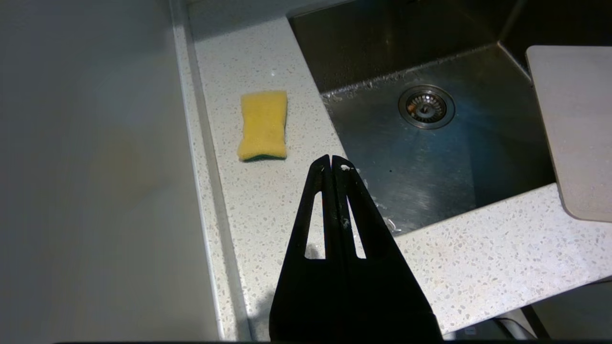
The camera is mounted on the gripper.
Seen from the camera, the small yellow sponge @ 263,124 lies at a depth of 14.9 in.
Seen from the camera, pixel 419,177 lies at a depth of 23.2 in.
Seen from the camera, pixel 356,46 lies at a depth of 24.2 in.
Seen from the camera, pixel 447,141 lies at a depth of 24.4 in.
